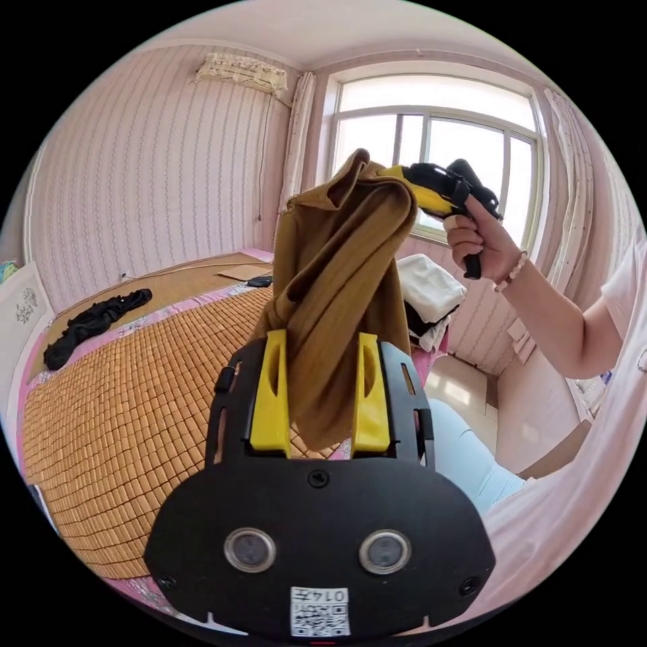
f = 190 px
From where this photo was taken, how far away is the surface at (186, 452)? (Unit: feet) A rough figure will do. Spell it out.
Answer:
one foot
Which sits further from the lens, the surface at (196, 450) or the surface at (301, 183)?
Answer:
the surface at (301, 183)
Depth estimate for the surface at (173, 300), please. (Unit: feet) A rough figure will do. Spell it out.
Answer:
three feet
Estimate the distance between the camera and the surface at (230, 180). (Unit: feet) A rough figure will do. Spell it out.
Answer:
five feet
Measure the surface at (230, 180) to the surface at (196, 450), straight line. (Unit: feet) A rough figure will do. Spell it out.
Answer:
eight feet
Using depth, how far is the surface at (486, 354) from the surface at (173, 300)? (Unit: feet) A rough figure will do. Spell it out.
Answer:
nine feet
